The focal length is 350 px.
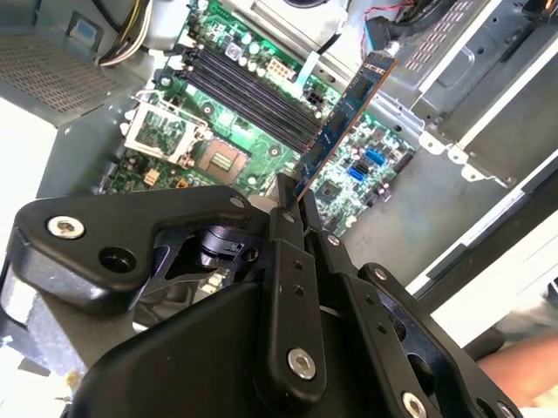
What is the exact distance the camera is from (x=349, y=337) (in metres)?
0.082

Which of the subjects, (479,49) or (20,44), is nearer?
(20,44)

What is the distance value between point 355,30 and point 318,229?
9.69 inches

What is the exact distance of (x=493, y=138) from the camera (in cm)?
26.9

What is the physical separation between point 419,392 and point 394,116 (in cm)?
31.0

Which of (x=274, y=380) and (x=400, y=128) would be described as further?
(x=400, y=128)

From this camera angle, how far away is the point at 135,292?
0.067 m

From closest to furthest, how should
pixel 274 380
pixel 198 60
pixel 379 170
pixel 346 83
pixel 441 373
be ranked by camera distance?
pixel 274 380, pixel 441 373, pixel 198 60, pixel 346 83, pixel 379 170

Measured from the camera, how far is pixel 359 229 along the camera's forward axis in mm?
374

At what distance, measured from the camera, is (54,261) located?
0.204 ft

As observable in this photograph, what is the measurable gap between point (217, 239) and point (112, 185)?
30.3cm

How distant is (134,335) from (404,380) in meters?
0.053

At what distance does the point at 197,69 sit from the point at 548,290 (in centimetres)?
83.4

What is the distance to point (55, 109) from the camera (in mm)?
202

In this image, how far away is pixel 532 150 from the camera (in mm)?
230

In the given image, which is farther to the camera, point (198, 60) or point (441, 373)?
point (198, 60)

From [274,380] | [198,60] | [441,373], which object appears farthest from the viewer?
[198,60]

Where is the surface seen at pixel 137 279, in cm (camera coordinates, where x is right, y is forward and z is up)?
(-2.8, 6.8, -1.4)

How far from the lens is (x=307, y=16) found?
30.0 cm

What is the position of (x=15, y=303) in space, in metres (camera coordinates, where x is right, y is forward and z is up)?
(-0.054, 0.070, -0.020)

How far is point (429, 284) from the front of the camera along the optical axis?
232 millimetres

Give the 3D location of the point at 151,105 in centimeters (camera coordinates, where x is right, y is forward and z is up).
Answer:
(-11.0, 29.7, 8.9)

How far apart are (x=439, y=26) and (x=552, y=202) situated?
12.6 cm
